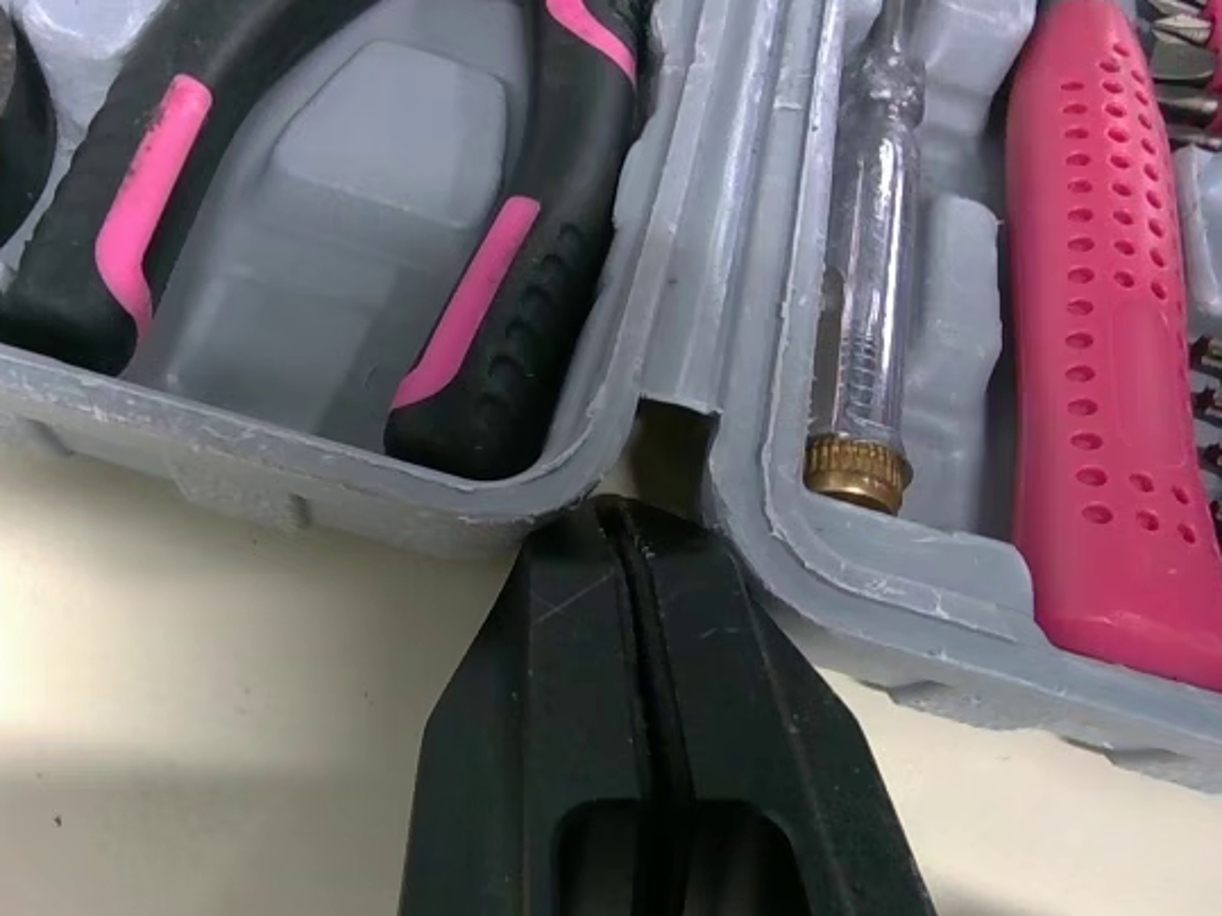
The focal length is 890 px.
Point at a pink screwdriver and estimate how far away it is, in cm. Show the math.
Pixel: (1123, 354)
Opposite edges: (1011, 325), (1186, 299)
Apparent size = √((1186 − 1011)² + (325 − 299)²) = 177 px
Physical size ≈ 2.1 cm
Distance = focal length × physical size / apparent size = 890 × 2.1 / 177 = 10.6 cm
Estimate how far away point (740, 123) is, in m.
0.101
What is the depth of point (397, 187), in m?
0.105
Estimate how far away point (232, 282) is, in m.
0.103
